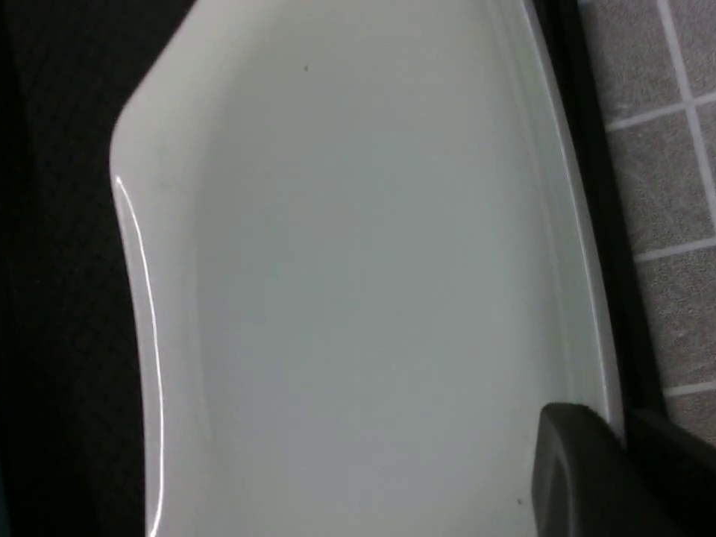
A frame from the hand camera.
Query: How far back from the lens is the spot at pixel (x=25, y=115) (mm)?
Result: 347 millimeters.
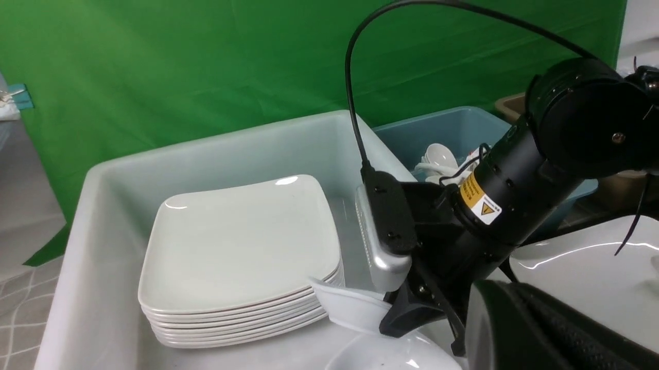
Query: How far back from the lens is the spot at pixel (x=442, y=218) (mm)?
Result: 348 millimeters.
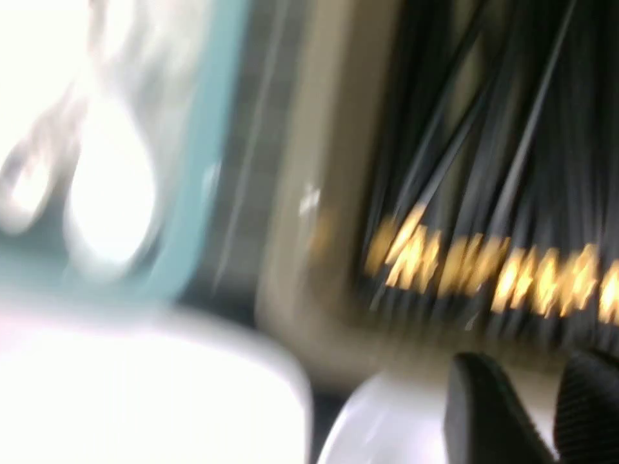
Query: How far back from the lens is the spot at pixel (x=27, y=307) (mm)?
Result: 313 millimeters.
